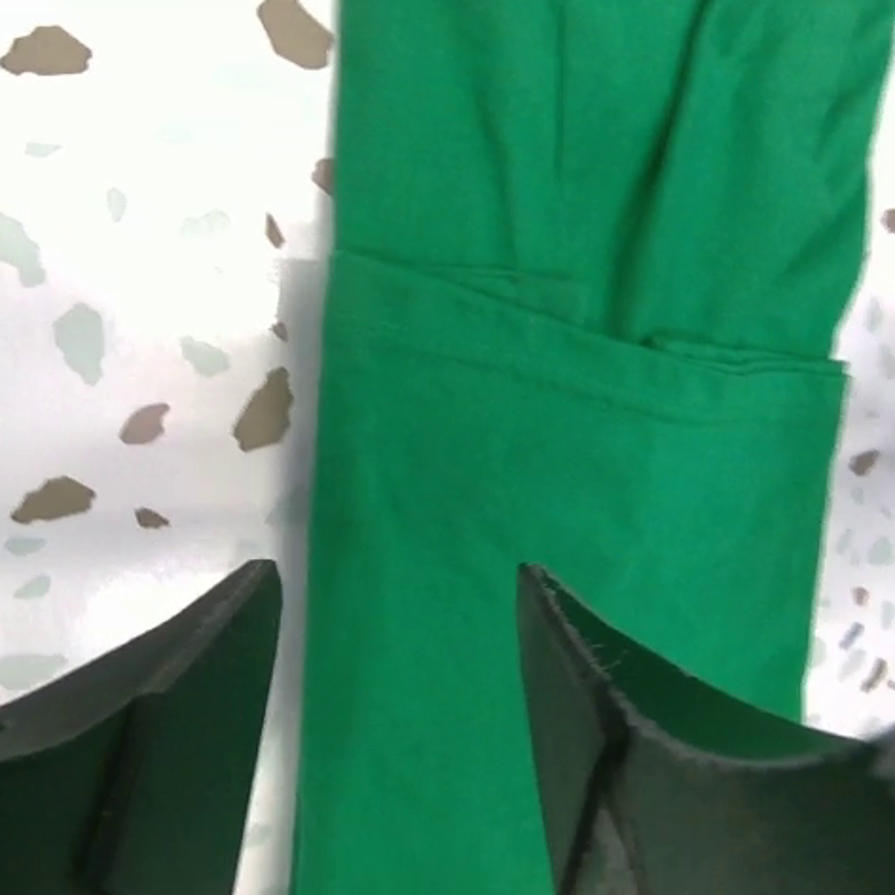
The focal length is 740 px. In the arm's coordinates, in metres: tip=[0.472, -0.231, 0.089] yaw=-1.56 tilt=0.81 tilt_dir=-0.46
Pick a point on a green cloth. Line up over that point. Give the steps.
Green cloth: pixel (603, 190)
Where the gripper would land: (294, 505)
Offset right in the picture: about 0.103 m
Offset up in the picture: about 0.097 m
Picture right, in the arm's axes = (cos(yaw), sin(yaw)) = (cos(-1.56), sin(-1.56)) = (0.011, -1.000)
Picture up, in the arm's axes = (-sin(yaw), cos(yaw)) = (1.000, 0.011)
Move = offset right * picture right + offset up * picture up = 0.103 * (0.011, -1.000) + 0.097 * (1.000, 0.011) = (0.098, -0.102) m
Target = tip + move = (0.472, -0.231) + (0.098, -0.102) = (0.570, -0.333) m
Distance to move = sqrt(0.098^2 + (-0.102)^2) = 0.141 m
Lined up before moving (within 0.02 m)? 0.141 >= 0.02, so no
